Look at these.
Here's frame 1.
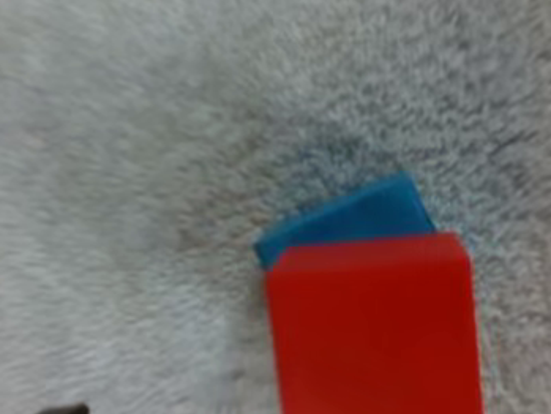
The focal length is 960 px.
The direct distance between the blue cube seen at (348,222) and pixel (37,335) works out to 94mm.
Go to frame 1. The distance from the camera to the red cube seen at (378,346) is 174mm.
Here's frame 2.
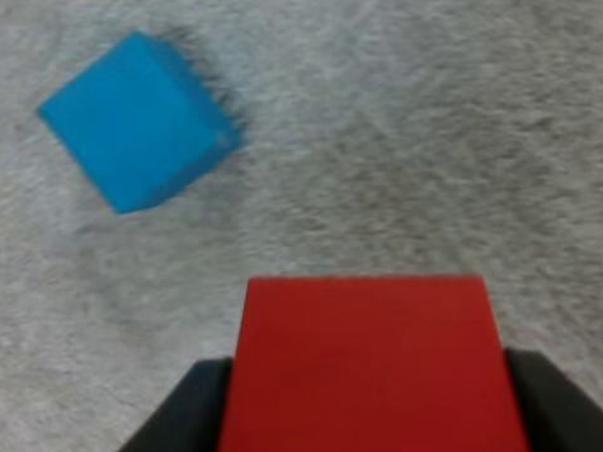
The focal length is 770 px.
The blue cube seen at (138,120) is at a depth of 221mm.
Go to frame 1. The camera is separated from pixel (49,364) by 249mm.
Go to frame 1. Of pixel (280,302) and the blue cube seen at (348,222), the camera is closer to pixel (280,302).
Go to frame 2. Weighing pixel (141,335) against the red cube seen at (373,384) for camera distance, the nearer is the red cube seen at (373,384).
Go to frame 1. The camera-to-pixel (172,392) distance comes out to 247mm.
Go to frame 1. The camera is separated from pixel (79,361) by 248mm.
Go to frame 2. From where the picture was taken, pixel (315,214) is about 253mm away.
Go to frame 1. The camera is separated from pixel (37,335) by 248mm.
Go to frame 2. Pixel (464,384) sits 108mm from the camera.
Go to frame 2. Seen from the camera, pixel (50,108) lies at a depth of 224mm.
